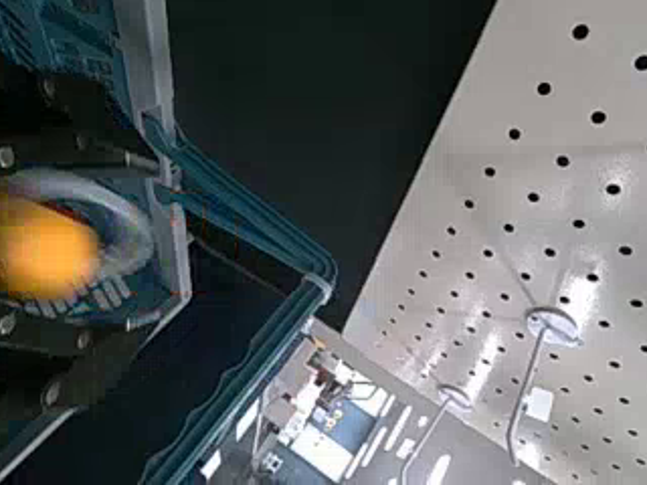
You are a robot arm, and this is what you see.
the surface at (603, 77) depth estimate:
7.6 inches
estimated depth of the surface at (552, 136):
8.7 inches
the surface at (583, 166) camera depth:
8.7 inches
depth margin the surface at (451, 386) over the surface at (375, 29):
6.8 inches
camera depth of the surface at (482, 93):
9.0 inches
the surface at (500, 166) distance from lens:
9.8 inches
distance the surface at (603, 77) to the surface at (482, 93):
2.2 inches
